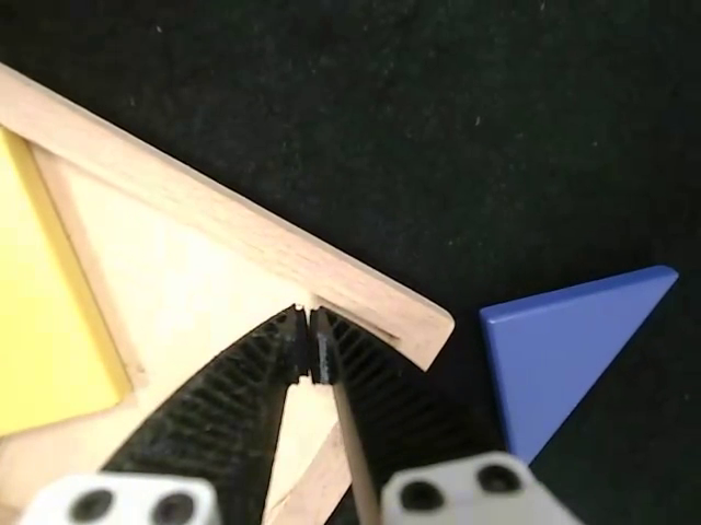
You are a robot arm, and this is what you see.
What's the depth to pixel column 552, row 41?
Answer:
11.4 cm
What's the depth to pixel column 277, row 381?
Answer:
10.4 cm
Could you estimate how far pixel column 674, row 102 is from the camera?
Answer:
11.9 cm
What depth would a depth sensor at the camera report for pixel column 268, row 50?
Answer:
11.3 cm
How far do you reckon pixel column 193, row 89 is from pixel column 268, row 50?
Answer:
1.9 cm
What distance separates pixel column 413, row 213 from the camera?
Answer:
12.3 cm
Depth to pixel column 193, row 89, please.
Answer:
11.4 cm
